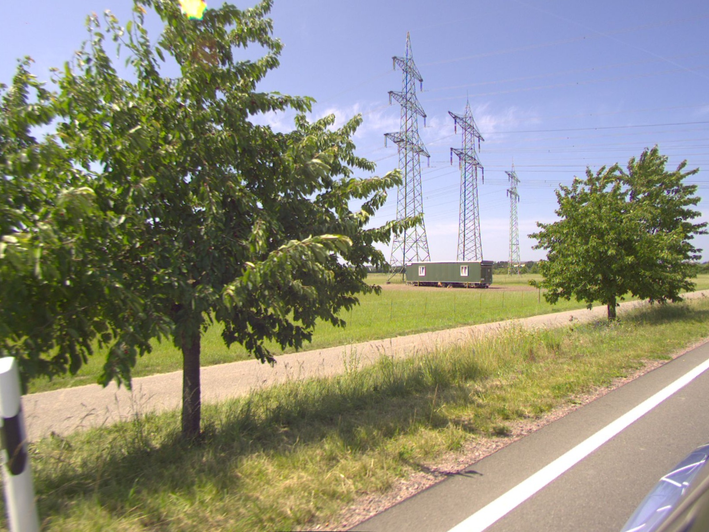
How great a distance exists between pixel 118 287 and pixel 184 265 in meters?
0.78

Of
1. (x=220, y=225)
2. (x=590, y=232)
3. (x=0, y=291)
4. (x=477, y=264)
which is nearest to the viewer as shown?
(x=0, y=291)

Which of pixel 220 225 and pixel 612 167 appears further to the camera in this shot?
pixel 612 167

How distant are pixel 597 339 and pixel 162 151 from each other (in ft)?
31.7

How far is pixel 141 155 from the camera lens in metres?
4.03

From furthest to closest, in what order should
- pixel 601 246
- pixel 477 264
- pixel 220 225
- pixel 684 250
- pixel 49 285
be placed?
1. pixel 477 264
2. pixel 684 250
3. pixel 601 246
4. pixel 220 225
5. pixel 49 285

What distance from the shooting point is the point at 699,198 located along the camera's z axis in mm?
14366

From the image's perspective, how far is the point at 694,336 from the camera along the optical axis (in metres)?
9.94

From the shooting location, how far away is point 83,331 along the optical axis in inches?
149

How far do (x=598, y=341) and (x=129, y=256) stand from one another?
962cm

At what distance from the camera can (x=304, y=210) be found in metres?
5.23

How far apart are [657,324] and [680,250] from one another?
161 inches

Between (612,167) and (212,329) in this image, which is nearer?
(612,167)

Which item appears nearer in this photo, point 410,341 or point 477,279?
point 410,341

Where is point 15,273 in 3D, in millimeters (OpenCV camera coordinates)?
(-2221, 48, 2727)

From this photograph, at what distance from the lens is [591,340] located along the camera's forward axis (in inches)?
400

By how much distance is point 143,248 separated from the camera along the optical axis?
165 inches

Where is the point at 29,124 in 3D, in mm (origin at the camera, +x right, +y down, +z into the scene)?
(-2846, -1195, 3638)

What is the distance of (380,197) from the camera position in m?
7.13

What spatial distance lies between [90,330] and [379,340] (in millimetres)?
12298

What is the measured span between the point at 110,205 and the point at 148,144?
2.46 feet

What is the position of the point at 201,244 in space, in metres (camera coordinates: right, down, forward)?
(-1.46, -0.20, 4.08)

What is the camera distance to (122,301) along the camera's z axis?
10.5 feet
